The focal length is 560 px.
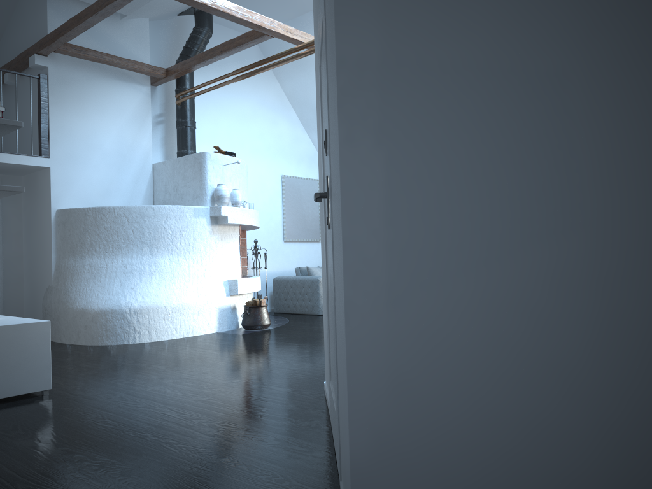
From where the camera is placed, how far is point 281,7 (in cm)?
867

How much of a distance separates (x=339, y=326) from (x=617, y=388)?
36.5 inches

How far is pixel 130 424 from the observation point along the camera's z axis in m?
3.08

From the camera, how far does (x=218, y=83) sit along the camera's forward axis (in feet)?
30.0

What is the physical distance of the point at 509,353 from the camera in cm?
126

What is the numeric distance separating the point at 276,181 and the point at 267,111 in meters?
1.24

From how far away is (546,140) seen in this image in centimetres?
120

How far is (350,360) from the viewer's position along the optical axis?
156cm

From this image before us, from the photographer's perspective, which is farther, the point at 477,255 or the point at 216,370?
the point at 216,370

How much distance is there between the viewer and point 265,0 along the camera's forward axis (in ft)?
27.6

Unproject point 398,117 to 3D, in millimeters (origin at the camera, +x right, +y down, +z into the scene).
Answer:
(186, -328, 1457)

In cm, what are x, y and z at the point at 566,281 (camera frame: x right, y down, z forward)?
(50, 8, 118)

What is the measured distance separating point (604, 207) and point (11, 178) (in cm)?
790

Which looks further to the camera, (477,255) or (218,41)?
(218,41)

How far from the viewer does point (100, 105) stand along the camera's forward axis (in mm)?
7447

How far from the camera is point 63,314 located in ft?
21.4

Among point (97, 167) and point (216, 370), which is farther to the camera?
point (97, 167)

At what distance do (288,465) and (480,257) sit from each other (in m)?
1.49

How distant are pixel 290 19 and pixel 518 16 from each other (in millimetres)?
8529

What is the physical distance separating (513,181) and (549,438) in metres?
0.56

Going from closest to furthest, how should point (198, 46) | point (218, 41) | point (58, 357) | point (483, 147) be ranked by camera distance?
point (483, 147) → point (58, 357) → point (198, 46) → point (218, 41)

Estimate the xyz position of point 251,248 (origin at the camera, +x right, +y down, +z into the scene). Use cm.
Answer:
(-125, 7, 953)

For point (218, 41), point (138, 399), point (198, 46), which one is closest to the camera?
point (138, 399)
